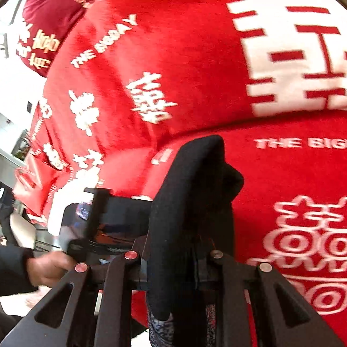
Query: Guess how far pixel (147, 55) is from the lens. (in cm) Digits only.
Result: 30.6
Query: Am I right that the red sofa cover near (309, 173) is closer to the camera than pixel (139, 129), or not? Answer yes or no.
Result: Yes
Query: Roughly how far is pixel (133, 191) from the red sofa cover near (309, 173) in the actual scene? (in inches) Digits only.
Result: 16.7
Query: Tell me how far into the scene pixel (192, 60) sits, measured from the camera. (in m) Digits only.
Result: 0.269
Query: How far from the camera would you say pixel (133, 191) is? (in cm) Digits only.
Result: 45.7
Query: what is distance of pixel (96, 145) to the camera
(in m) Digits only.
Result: 0.626
